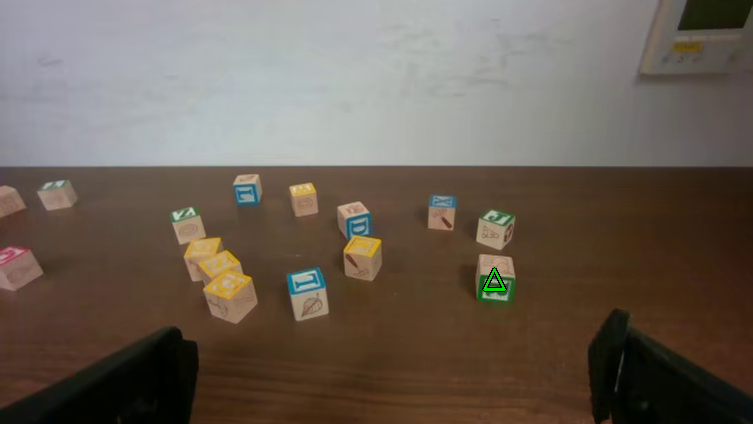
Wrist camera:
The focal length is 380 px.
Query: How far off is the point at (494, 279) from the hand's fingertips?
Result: About 26.8 cm
